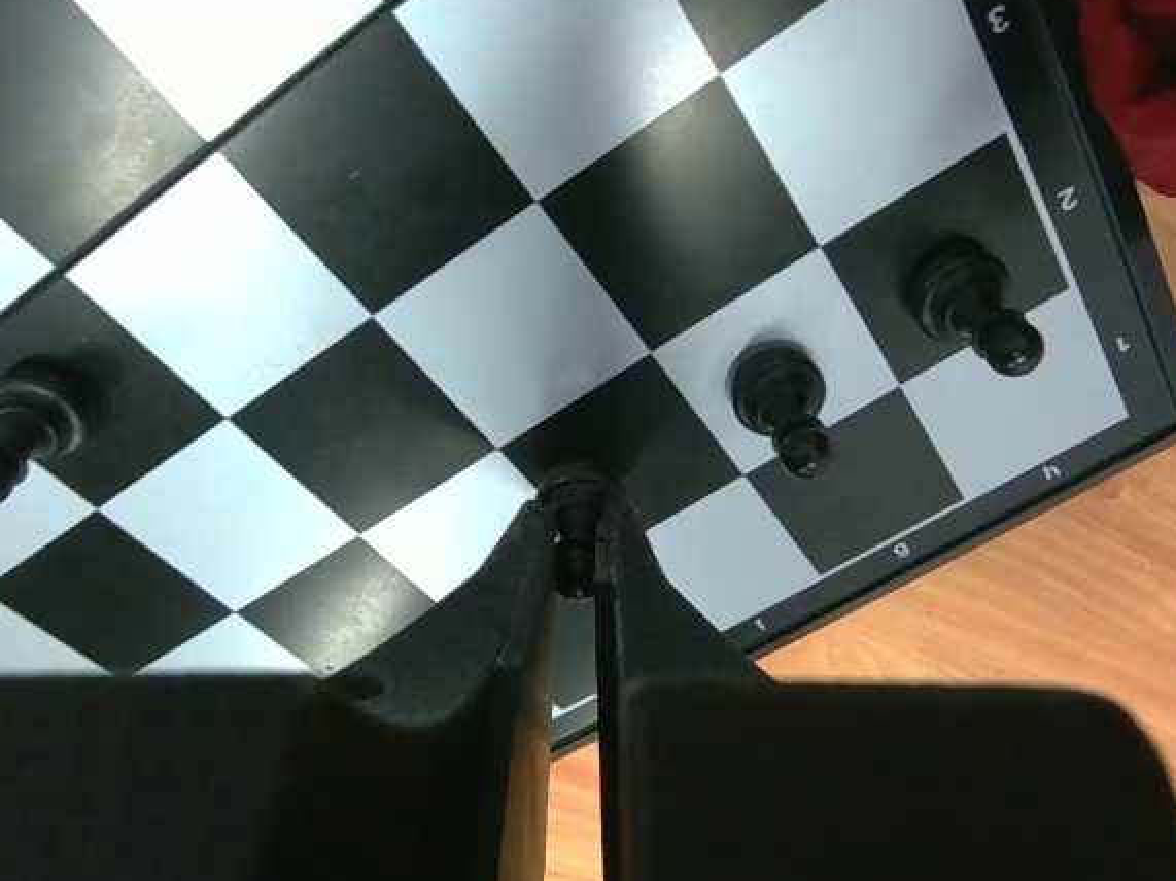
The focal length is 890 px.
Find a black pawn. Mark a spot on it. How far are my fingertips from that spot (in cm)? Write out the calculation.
Where the fingertips would meet: at (582, 525), depth ≈ 14.9 cm
Black pawn: at (775, 373), depth ≈ 14.6 cm
Forward = object depth − fingertip depth = 14.6 − 14.9 = -0.3 cm
Right of the fingertips ≈ 3.2 cm
Down from the fingertips ≈ -2.5 cm
Total distance = √(forward² + right² + down²) = √((-0.3)² + 3.2² + (-2.5)²) = 4.1 cm
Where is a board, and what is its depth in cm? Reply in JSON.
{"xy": [398, 192], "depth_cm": 12.8}
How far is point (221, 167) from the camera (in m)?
0.124
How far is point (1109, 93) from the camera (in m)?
0.121
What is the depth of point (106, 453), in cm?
14.7
